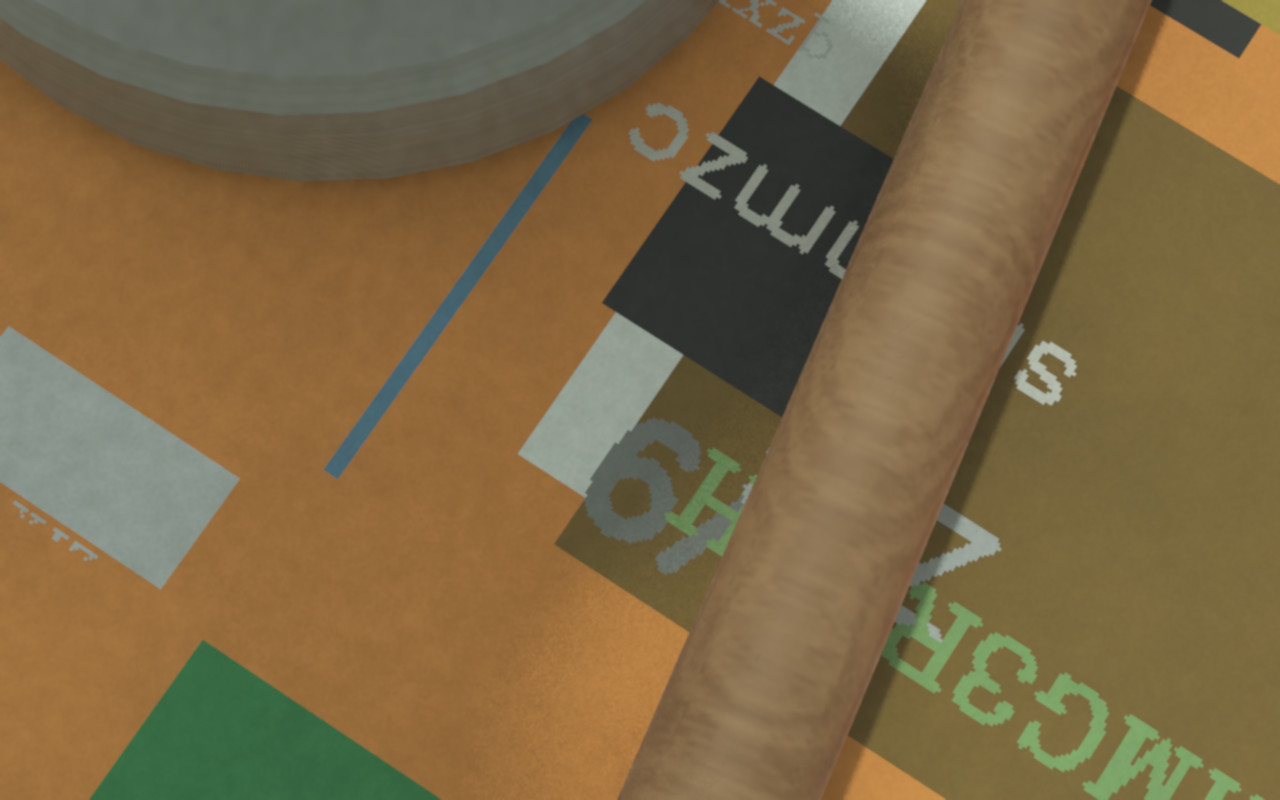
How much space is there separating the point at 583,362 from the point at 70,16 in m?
0.087

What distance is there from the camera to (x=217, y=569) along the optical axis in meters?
0.417

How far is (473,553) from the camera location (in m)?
0.417

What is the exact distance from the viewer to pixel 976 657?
0.413 m

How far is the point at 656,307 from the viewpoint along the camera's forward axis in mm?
427

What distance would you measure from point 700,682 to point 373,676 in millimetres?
51

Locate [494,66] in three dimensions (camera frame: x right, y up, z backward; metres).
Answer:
(-0.020, 0.045, -0.402)

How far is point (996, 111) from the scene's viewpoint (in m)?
0.408

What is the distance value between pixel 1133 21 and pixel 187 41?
0.434ft

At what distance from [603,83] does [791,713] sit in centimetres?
9.7

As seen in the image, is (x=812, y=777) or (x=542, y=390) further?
(x=542, y=390)

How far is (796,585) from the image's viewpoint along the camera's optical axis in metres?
0.390

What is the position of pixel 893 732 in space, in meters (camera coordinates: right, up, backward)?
(0.035, -0.046, -0.411)

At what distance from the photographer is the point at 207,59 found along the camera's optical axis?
399 millimetres

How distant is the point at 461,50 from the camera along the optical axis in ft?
1.312

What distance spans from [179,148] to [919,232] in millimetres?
107

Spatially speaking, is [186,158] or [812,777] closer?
[812,777]

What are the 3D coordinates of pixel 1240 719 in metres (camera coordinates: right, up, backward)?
(0.083, -0.044, -0.411)

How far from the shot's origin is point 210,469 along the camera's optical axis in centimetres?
42.0

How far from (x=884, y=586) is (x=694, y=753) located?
1.36 inches
